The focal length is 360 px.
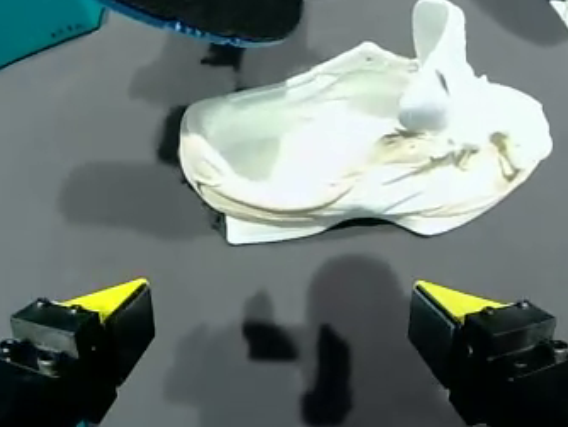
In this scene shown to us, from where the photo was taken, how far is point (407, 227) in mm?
268

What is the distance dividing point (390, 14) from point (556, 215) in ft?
0.884

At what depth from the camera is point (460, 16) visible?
13.3 centimetres

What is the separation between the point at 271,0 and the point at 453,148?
0.134 meters

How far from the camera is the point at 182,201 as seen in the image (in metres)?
0.297

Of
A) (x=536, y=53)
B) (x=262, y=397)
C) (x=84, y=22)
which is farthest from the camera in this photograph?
(x=84, y=22)

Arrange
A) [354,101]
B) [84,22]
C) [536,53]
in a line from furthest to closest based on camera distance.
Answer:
[84,22] → [536,53] → [354,101]

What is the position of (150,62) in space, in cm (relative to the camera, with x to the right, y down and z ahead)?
(-14.4, -15.6, 33.9)

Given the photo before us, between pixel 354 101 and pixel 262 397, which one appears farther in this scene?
pixel 262 397

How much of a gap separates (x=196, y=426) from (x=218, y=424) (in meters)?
0.019

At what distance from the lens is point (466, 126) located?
192mm

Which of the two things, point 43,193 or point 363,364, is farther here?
point 43,193

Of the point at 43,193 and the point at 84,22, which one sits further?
the point at 84,22

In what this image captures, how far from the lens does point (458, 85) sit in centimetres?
16.0

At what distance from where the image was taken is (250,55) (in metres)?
0.330

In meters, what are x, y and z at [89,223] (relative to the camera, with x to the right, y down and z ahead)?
(-0.179, 0.015, 0.298)

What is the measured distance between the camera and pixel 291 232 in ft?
0.903

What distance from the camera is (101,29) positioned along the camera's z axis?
36.2cm

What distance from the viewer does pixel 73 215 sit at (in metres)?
0.301

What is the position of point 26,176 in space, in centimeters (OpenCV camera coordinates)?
(-28.0, -2.9, 31.7)

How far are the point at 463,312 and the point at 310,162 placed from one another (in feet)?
0.517

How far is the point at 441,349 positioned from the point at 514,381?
3.3 cm

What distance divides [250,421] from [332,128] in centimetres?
22.8
